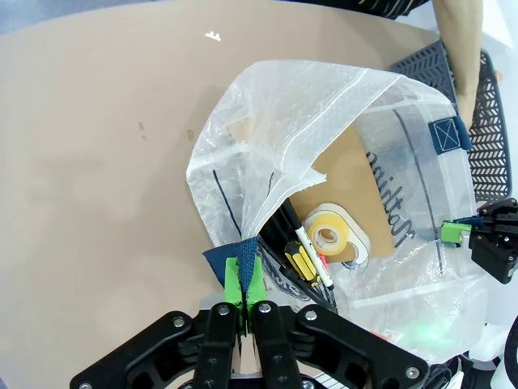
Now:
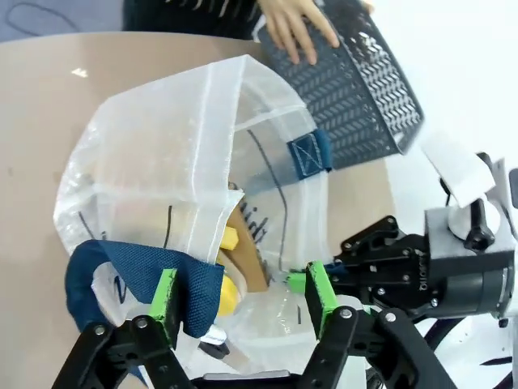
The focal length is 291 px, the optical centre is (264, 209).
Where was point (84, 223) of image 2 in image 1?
[217, 181]
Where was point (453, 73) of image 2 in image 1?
out of view
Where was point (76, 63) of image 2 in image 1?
[209, 26]
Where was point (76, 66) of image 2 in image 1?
[209, 29]
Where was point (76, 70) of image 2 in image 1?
[209, 33]
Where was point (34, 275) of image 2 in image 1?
[157, 226]
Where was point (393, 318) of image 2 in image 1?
on the gripper
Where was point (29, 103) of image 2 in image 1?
[161, 62]
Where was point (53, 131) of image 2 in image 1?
[187, 91]
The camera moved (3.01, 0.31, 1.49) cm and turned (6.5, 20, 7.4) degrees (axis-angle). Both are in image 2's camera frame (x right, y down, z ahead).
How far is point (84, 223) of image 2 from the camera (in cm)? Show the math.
Match in image 1: (217, 181)
Lens distortion: too large to triangulate
Depth by eye ≈ 28.5 cm
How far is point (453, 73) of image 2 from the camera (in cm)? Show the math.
Match in image 1: out of view, so can't triangulate
Depth by eye ≈ 84.0 cm
